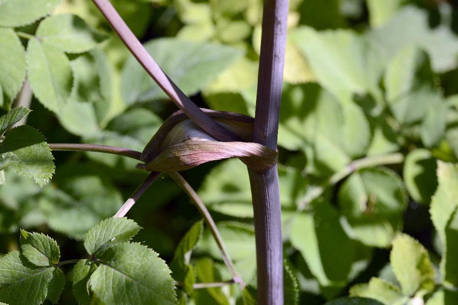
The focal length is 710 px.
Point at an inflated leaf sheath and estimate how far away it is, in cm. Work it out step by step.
Position in the image: (202, 146)
Opposite edges: (144, 147), (275, 151)
Apparent size = √((275 - 144)² + (151 - 147)²) = 131 px
True size ≈ 7.0 cm
Depth = focal length · true size / apparent size = 710 · 7.0 / 131 = 37.9 cm
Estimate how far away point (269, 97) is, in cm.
38.4
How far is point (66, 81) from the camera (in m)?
0.482
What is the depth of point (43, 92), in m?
0.479
